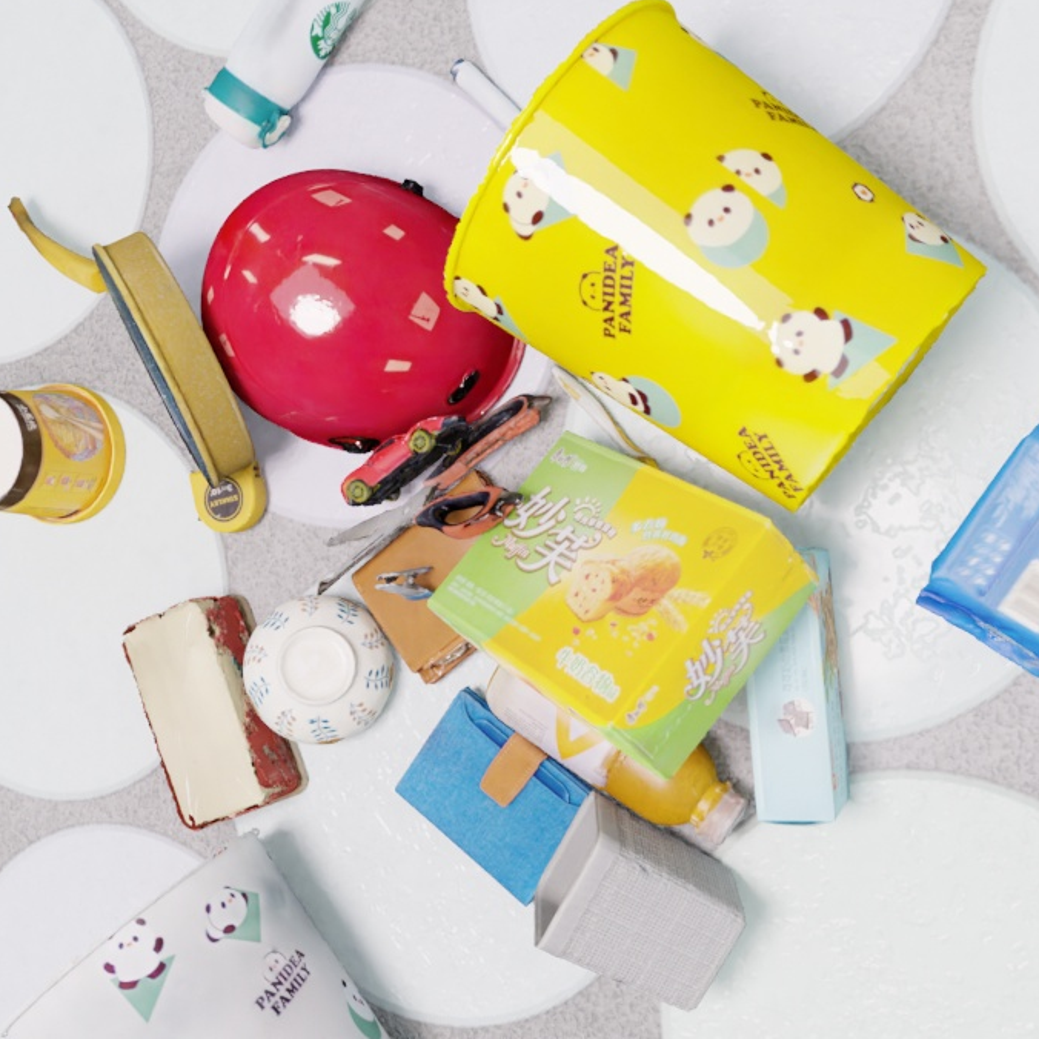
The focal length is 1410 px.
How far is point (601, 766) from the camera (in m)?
0.93
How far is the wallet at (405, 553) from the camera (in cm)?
103.4
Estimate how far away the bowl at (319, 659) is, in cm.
103.7
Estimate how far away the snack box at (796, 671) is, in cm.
91.4
